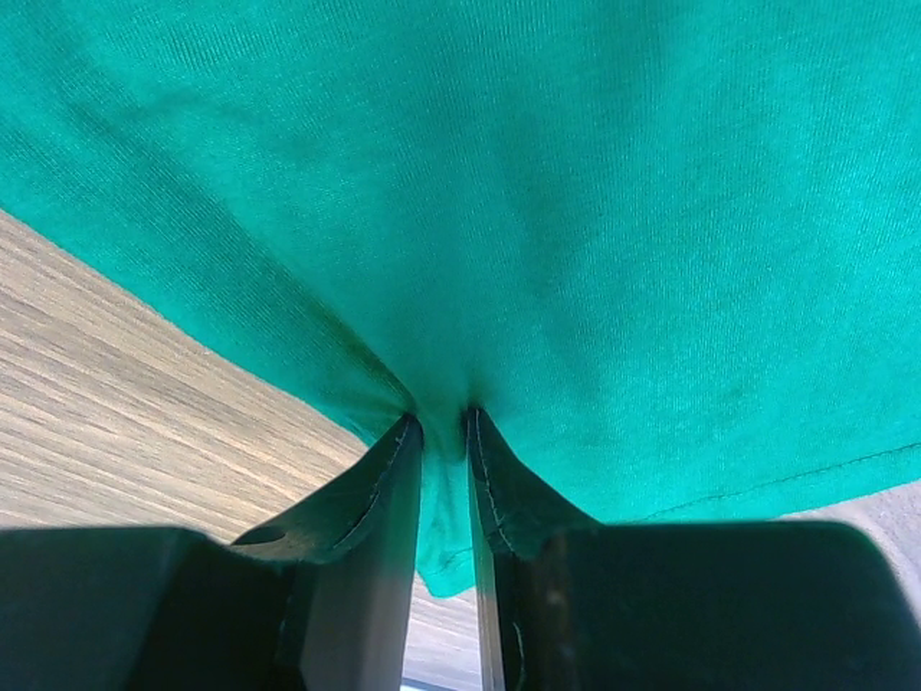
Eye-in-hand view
Which way, and how far, should the hand shift sideways to be centered on the green cloth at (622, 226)? -> 0.038 m to the right
Camera distance of the green cloth? -> Roughly 0.119 m
